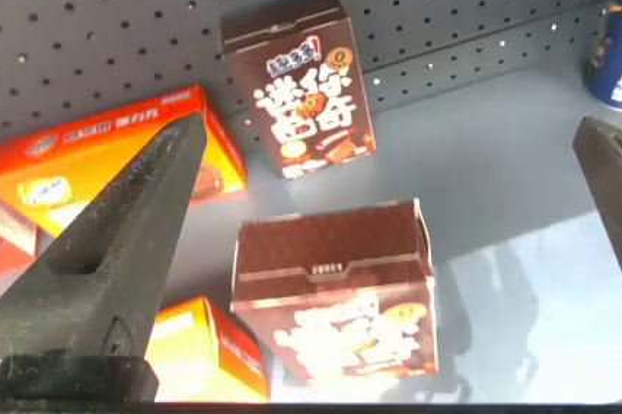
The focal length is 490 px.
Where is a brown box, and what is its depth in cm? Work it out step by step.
Position in the image: (331, 270)
Edges: (232, 309), (433, 285)
Size in the image = sqrt((433 - 232)**2 + (309 - 285)**2) = 202 px
Real size ~ 8.7 cm
Distance from the camera = focal length * real size / size in the image = 490 * 8.7 / 202 = 21.1 cm
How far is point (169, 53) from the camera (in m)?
0.37
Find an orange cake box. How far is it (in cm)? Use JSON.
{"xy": [53, 166], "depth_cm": 36.2}
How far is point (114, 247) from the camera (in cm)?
7.4
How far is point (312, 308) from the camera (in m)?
0.21
